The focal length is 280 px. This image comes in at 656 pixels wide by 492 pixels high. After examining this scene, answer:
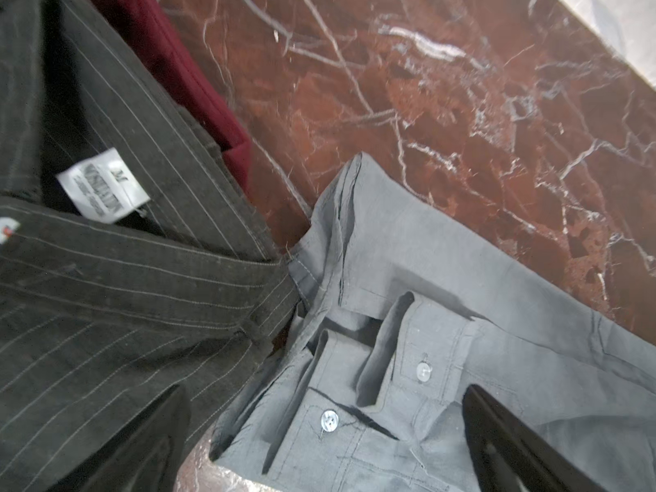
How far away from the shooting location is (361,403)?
191 mm

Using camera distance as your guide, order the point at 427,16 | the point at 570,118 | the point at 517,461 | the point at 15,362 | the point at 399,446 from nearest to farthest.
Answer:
1. the point at 517,461
2. the point at 15,362
3. the point at 399,446
4. the point at 427,16
5. the point at 570,118

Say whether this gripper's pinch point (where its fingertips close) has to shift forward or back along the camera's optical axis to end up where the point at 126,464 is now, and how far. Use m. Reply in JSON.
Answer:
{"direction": "back", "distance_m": 0.028}

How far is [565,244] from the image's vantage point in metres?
0.295

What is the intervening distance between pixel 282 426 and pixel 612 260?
38.1cm

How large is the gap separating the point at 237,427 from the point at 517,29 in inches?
18.34

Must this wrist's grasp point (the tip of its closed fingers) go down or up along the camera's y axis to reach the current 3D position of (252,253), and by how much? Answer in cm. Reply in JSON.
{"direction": "up", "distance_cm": 4.7}

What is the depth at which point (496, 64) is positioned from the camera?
0.305 m

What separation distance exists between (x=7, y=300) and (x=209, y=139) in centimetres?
11.1

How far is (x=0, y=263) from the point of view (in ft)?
0.360

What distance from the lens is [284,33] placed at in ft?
0.804

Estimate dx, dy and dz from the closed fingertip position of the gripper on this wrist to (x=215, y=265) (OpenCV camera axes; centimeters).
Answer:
(-5.1, -4.2, 3.3)

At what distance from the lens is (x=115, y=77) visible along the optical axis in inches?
5.36

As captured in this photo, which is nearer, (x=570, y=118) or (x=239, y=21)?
(x=239, y=21)

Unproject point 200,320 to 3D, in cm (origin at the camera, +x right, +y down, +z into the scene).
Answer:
(-6.1, 3.3, 13.2)

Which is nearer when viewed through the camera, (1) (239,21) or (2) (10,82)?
(2) (10,82)

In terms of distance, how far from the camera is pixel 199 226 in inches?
5.36

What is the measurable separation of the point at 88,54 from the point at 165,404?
15.9 cm

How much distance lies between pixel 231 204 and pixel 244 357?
0.074m

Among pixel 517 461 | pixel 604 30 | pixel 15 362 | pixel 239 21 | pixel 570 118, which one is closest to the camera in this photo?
pixel 517 461

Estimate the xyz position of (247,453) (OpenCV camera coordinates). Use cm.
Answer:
(-5.2, 12.5, 17.8)

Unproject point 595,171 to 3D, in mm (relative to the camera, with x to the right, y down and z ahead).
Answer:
(310, -80, 321)

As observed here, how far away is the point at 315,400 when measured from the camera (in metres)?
0.180

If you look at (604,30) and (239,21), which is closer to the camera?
(239,21)

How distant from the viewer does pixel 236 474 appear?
0.194 meters

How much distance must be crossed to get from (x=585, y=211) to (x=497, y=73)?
173mm

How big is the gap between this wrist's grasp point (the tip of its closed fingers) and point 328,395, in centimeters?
10.1
